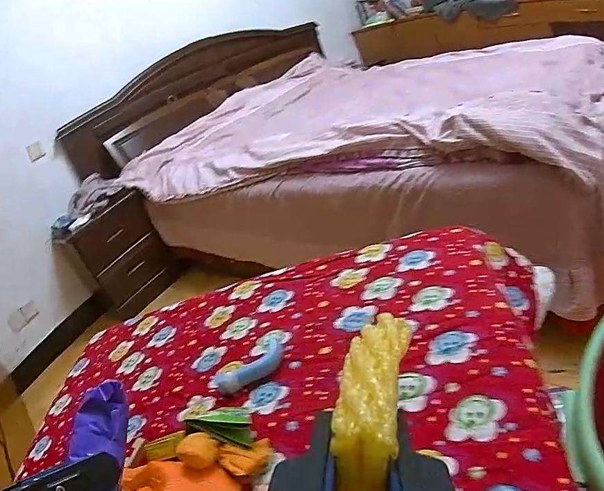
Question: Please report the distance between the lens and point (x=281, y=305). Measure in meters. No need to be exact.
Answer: 0.5 m

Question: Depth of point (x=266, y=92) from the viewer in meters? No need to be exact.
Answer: 2.5 m

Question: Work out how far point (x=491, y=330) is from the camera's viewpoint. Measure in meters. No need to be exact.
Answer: 0.3 m

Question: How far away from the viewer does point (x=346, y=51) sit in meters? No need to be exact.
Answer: 3.5 m

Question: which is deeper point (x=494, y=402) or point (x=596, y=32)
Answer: point (x=596, y=32)

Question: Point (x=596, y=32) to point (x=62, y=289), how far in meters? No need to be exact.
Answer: 3.7 m

